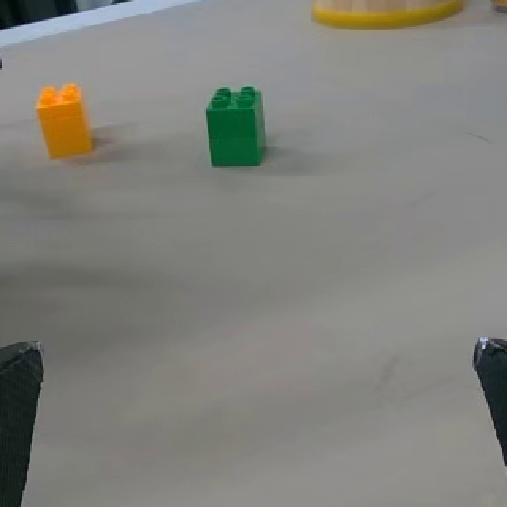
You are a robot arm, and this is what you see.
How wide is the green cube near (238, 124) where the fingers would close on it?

About 3.5 centimeters.

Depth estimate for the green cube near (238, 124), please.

I'd estimate 37.4 centimeters.

